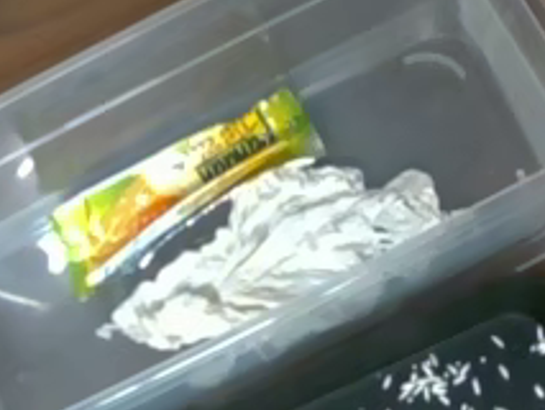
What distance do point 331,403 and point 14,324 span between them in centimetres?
16.3

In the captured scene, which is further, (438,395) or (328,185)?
(328,185)

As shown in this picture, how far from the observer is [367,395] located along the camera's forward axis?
0.366 m

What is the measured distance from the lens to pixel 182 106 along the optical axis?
15.21 inches

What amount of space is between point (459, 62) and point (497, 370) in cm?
14.7

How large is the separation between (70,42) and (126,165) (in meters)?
0.104

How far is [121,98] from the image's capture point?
36.6cm

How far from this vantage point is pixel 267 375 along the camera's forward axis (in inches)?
14.78

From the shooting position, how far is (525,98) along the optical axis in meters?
0.347

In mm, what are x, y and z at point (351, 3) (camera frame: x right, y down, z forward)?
(36, -87, 365)

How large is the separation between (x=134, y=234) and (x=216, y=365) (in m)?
0.081

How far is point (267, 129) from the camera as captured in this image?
39.2 cm

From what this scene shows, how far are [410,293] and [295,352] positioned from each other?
2.28 inches

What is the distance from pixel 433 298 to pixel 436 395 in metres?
0.043

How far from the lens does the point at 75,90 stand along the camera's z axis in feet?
1.161

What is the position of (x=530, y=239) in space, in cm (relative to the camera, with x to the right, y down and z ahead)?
(11.5, 1.5, 36.1)

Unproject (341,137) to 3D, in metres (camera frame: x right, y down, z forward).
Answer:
(0.034, -0.032, 0.399)

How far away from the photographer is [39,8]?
18.92 inches

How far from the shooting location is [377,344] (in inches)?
14.48
